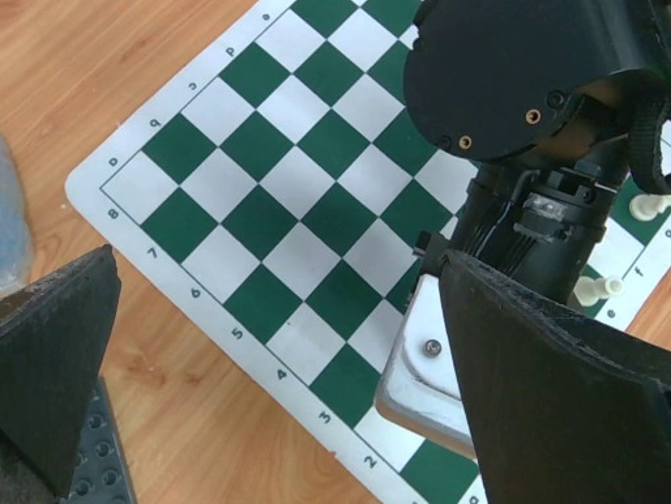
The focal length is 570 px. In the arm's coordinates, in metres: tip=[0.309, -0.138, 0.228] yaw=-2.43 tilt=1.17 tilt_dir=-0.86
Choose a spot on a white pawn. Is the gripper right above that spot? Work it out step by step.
White pawn: at (602, 285)
Spot straight below the gripper: (277, 319)
Offset right in the image: about 0.197 m
Offset up in the image: about 0.020 m
Image right, in the arm's axes = (cos(yaw), sin(yaw)) = (cos(-2.43), sin(-2.43)) = (-0.757, -0.653)
Image up, in the arm's axes = (-sin(yaw), cos(yaw)) = (0.653, -0.757)
Move = offset right * image right + offset up * image up = 0.197 * (-0.757, -0.653) + 0.020 * (0.653, -0.757) = (-0.136, -0.144) m
Target = tip + move = (0.309, -0.138) + (-0.136, -0.144) = (0.173, -0.282) m
Length of the move = sqrt((-0.136)^2 + (-0.144)^2) = 0.198 m
Lined up (within 0.02 m)? 0.198 >= 0.02, so no
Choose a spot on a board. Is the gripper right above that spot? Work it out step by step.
Board: at (264, 189)
Spot straight below the gripper: (277, 319)
Offset right in the image: about -0.009 m
Offset up in the image: about 0.084 m
Image right, in the arm's axes = (cos(yaw), sin(yaw)) = (cos(-2.43), sin(-2.43)) = (-0.757, -0.653)
Image up, in the arm's axes = (-sin(yaw), cos(yaw)) = (0.653, -0.757)
Move = offset right * image right + offset up * image up = -0.009 * (-0.757, -0.653) + 0.084 * (0.653, -0.757) = (0.062, -0.058) m
Target = tip + move = (0.309, -0.138) + (0.062, -0.058) = (0.371, -0.196) m
Length of the move = sqrt(0.062^2 + (-0.058)^2) = 0.085 m
Lined up (within 0.02 m)? 0.085 >= 0.02, so no
